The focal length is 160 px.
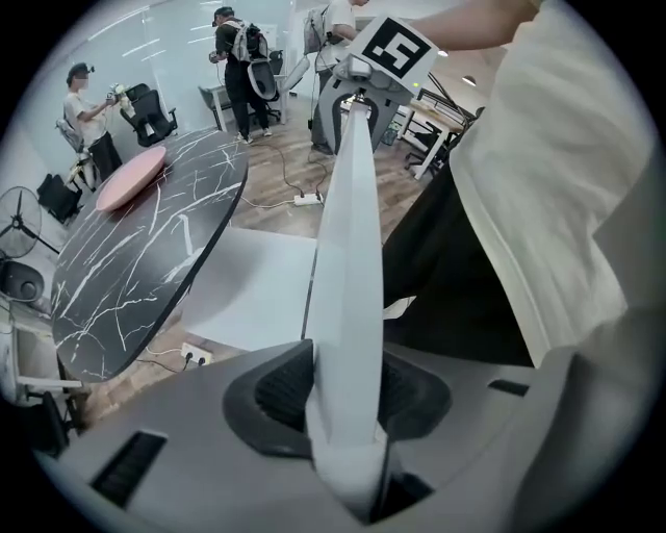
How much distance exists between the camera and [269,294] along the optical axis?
0.409m

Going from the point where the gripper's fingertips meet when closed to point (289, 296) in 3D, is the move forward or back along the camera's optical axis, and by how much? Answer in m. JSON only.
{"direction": "forward", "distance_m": 0.304}

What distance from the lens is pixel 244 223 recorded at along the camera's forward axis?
3.349ft

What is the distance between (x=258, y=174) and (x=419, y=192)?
5.487ft

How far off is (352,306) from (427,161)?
2.041 meters

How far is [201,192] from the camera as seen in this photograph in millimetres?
229

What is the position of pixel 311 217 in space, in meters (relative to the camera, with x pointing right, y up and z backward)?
(-0.174, 0.350, -1.123)

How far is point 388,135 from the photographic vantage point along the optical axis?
1.852m

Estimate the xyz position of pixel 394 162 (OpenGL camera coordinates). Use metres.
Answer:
(0.753, 1.288, -1.719)

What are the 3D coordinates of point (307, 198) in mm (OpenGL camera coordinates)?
(-217, 518, -1164)

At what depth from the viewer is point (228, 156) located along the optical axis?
0.940ft

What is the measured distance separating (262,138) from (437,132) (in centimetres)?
204.7

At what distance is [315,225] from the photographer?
3.593ft

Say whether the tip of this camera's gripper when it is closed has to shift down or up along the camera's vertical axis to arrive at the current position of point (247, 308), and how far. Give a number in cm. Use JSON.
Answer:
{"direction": "down", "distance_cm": 6.5}

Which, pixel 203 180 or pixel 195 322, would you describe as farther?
pixel 195 322

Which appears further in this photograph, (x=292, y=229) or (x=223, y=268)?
(x=292, y=229)

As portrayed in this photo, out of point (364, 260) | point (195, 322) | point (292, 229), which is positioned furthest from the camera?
point (292, 229)

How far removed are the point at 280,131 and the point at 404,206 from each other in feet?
6.292

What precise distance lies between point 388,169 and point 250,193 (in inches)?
59.27

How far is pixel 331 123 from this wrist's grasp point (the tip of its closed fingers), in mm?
258

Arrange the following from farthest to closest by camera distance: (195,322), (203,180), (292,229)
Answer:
(292,229)
(195,322)
(203,180)

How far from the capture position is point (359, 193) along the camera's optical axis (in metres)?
0.092

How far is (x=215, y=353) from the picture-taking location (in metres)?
0.657

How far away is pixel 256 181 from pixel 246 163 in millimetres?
1185

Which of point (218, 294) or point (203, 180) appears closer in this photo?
point (203, 180)

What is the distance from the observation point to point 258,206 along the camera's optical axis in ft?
3.611

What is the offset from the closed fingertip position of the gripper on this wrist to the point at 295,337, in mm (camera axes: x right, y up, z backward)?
(-107, -128, -252)
